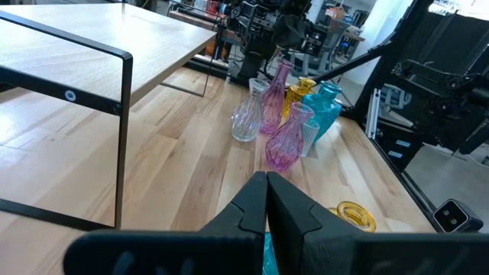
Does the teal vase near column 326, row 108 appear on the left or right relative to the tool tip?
Right.
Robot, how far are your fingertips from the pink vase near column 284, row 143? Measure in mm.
294 mm.
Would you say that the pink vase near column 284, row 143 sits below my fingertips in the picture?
No.
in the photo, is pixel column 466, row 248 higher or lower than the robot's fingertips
Lower.
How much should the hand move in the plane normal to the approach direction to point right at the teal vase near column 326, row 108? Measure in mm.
Right by 152 mm; down by 56 mm.
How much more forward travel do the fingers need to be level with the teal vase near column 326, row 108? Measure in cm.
39.9 cm.
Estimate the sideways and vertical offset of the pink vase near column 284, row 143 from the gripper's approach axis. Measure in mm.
Right by 51 mm; down by 87 mm.
